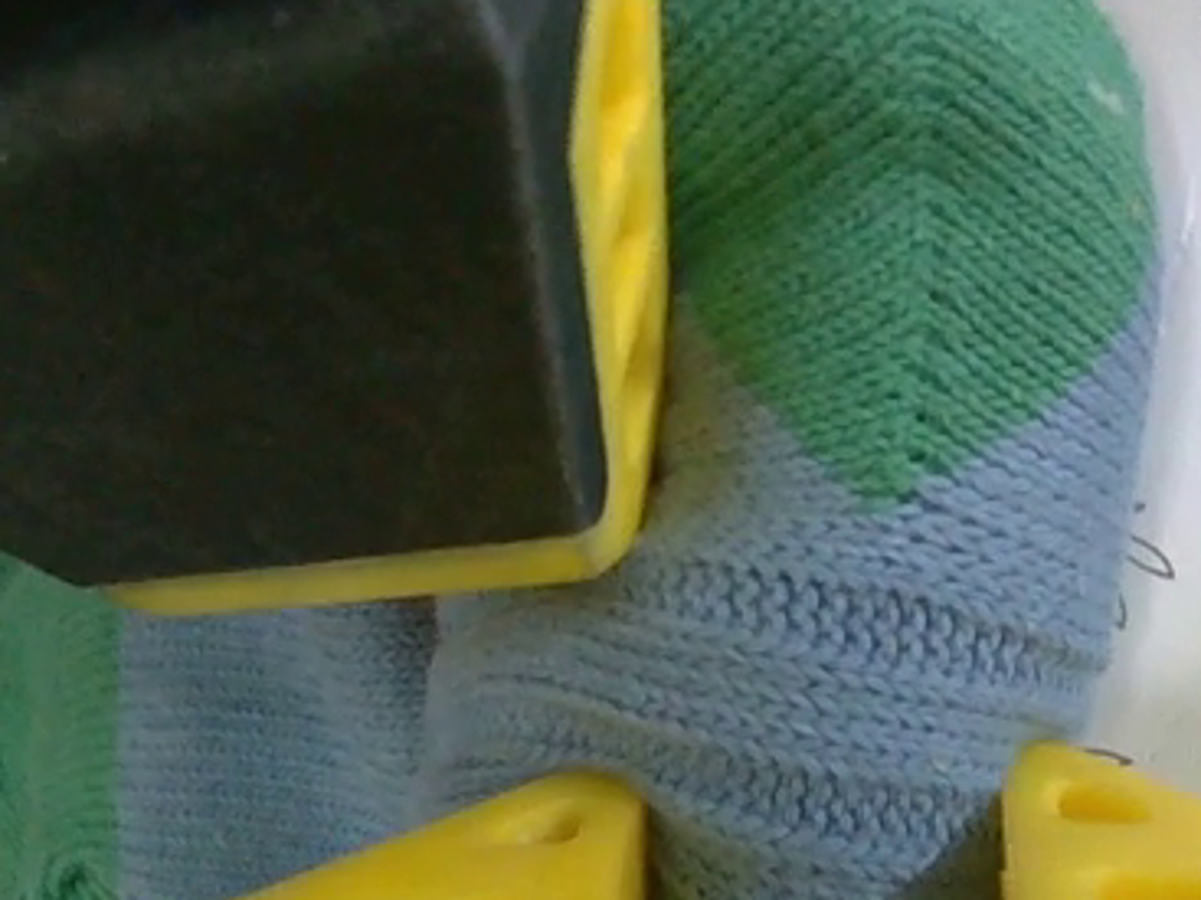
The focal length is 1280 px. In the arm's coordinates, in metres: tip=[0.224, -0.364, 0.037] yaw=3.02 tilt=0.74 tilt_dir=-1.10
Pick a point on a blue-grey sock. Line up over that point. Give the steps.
Blue-grey sock: at (878, 544)
Going straight down, the gripper lands at: (814, 815)
Gap right in the image ≈ 0.012 m
Gap up in the image ≈ 0.020 m
Image right, in the arm's axes = (cos(yaw), sin(yaw)) = (cos(3.02), sin(3.02)) = (-0.993, 0.121)
Image up, in the arm's axes = (-sin(yaw), cos(yaw)) = (-0.121, -0.993)
Move = gap right × image right + gap up × image up = 0.012 × (-0.993, 0.121) + 0.020 × (-0.121, -0.993) = (-0.014, -0.018) m
Target = tip + move = (0.224, -0.364) + (-0.014, -0.018) = (0.210, -0.382) m
Distance to move = √((-0.014)² + (-0.018)²) = 0.023 m
Lined up before moving (within 0.02 m)? 0.023 ≥ 0.02, so no
